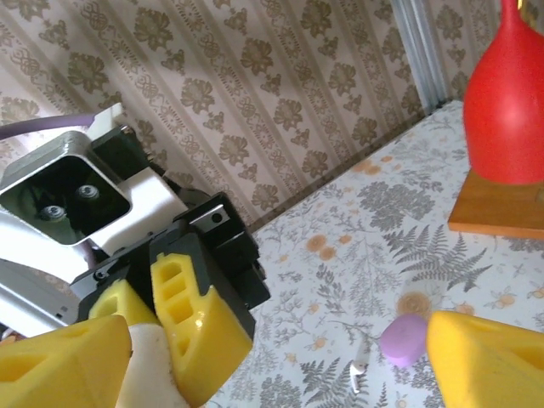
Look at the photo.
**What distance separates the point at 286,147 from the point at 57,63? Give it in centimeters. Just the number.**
46.2

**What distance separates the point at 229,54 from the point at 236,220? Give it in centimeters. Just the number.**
55.0

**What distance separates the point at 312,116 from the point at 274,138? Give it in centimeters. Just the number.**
9.8

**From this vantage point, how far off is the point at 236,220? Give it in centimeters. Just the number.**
18.9

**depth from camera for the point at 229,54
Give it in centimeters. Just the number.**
64.6

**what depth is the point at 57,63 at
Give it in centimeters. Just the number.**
57.6

